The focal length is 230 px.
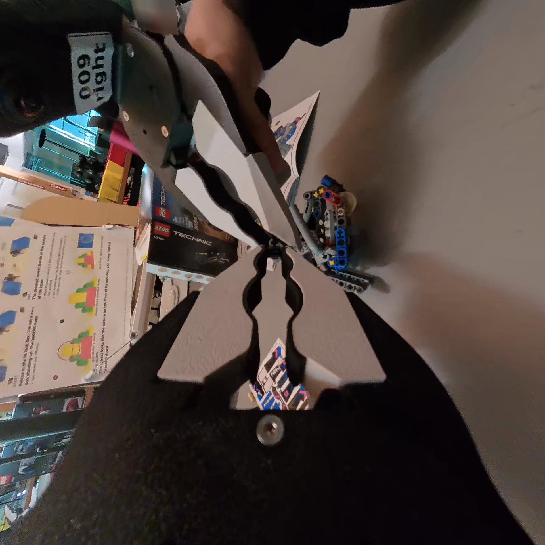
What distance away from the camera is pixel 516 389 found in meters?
0.136

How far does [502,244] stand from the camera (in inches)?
6.02

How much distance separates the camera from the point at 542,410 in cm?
12.7

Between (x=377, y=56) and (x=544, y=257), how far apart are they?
27.0 centimetres

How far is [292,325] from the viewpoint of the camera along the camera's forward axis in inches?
3.19

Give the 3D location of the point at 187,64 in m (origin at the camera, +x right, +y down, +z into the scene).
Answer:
(-0.044, -0.109, 0.120)

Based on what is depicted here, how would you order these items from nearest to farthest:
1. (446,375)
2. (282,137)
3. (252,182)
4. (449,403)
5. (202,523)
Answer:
(202,523) < (449,403) < (252,182) < (446,375) < (282,137)

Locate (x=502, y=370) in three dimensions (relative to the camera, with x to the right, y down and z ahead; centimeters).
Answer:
(14.2, 6.1, 14.1)

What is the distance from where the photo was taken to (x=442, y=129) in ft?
0.637

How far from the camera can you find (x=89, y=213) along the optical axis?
451 millimetres

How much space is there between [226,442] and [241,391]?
29.8 cm

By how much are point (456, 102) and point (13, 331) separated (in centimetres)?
62.9

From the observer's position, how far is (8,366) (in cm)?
34.3

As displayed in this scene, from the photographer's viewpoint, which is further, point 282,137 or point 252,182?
point 282,137

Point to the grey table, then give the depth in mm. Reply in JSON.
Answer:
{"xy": [442, 147], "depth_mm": 192}

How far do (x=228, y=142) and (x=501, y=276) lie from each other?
0.192 m

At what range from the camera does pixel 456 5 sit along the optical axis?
0.677 ft

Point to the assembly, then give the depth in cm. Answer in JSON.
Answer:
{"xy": [331, 230], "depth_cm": 19.8}

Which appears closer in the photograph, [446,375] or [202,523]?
[202,523]
